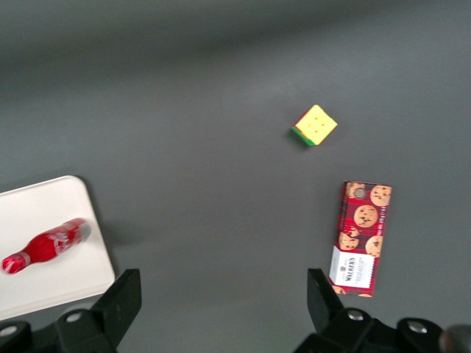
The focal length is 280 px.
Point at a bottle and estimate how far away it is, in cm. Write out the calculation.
Location: (56, 240)
Edge pixels: (39, 235), (52, 258)
Span in pixels = √((52 − 39)² + (258 − 235)²) = 26 px
True span ≈ 4.8 cm
Depth = focal length × true span ÷ span in pixels = 280 × 4.8 ÷ 26 = 51.7 cm
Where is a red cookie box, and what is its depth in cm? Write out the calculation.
Location: (365, 200)
Edge pixels: (350, 293), (368, 182)
Span in pixels = √((368 − 350)² + (293 − 182)²) = 112 px
True span ≈ 24.0 cm
Depth = focal length × true span ÷ span in pixels = 280 × 24.0 ÷ 112 = 60.0 cm
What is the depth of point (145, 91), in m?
0.584
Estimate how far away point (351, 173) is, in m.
0.612
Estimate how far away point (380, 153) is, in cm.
60.9
